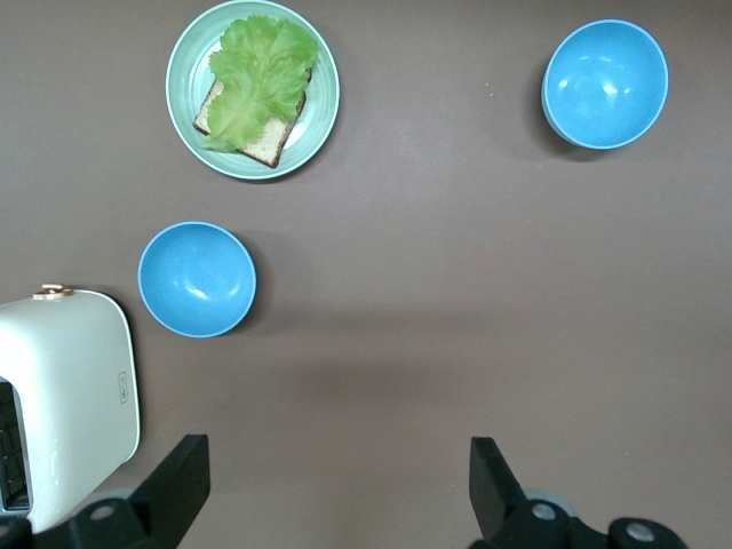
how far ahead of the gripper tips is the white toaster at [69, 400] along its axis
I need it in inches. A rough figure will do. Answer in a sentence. Along where the gripper points, the separation between its tips and the white toaster at [69, 400] is 11 inches.
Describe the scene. A plain grey-brown surface is seen from above, with two blue bowls and a pale green plate holding bread topped with lettuce. A white toaster-like appliance sits at the left edge. Two black gripper fingers reach in from the bottom.
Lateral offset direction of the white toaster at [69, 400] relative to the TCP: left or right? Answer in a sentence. The lateral correction needed for the white toaster at [69, 400] is to the left.
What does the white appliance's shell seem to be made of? Glossy plastic or painted metal
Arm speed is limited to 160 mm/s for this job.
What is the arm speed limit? The arm speed limit is 160 mm/s.
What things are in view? Two bowls, plate, bread, lettuce, toaster, gripper fingers
